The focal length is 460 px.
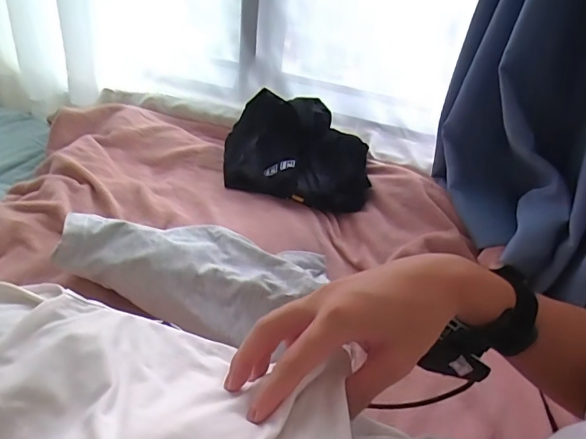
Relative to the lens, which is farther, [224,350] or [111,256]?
[111,256]

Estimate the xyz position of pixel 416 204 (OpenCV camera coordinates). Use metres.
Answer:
(0.195, -0.024, 0.728)

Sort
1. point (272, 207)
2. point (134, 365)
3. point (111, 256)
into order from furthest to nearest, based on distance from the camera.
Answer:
point (272, 207), point (111, 256), point (134, 365)

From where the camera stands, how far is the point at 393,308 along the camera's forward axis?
0.300m

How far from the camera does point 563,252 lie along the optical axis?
0.611m

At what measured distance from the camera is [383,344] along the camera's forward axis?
29.8 centimetres

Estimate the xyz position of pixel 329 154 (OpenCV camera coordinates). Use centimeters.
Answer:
(6.3, -11.3, 80.0)

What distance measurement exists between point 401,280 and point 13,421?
0.270 meters

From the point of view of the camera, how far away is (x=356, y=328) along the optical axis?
29.5 cm

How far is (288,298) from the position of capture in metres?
0.550

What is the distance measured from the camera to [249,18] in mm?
873

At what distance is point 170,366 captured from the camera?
1.086ft

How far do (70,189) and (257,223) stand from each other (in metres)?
0.263

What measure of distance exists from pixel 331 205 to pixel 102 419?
52.3cm

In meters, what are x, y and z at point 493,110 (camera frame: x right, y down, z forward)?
(0.305, -0.167, 0.702)

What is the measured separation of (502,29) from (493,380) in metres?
0.456

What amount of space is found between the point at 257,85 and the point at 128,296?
1.860 feet

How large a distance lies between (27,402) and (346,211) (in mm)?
541

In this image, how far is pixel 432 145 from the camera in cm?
88.5

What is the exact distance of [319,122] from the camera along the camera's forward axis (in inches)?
33.25

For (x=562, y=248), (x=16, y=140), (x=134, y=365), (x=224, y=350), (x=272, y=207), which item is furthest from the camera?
(x=16, y=140)

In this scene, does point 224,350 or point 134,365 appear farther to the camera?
point 224,350

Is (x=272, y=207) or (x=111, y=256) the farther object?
(x=272, y=207)
